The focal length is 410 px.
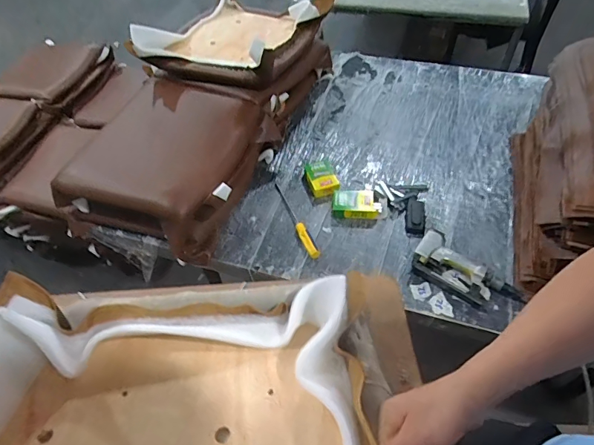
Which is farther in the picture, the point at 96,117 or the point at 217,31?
the point at 96,117

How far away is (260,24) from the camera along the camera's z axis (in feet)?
4.800

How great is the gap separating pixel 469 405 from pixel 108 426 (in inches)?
16.79

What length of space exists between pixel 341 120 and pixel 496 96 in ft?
1.769

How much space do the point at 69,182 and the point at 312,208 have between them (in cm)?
64.8

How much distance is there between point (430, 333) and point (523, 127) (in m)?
0.779

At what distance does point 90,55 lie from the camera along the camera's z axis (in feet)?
6.861

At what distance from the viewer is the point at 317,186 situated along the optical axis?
3.875 feet

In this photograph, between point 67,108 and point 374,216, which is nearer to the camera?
point 374,216

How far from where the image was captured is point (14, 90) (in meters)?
1.955

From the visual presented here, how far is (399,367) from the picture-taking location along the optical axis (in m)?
0.583

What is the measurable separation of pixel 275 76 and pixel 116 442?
1.076 meters

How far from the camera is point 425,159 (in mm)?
1266

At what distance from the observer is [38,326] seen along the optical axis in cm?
53.1

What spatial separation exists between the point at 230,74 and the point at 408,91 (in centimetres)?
65.0

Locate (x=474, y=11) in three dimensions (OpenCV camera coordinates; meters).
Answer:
(0.877, -1.041, 2.036)

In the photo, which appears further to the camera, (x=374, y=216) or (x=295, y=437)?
(x=374, y=216)

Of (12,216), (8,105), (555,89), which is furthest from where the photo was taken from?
(8,105)

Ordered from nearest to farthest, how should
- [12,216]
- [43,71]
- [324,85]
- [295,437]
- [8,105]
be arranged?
[295,437], [324,85], [12,216], [8,105], [43,71]

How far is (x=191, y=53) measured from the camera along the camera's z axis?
4.239ft

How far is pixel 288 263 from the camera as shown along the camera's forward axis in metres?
1.058

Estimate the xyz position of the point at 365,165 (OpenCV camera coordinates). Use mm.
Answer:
(212, -177, 1273)

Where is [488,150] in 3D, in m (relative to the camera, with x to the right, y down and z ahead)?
(0.593, -0.222, 1.280)
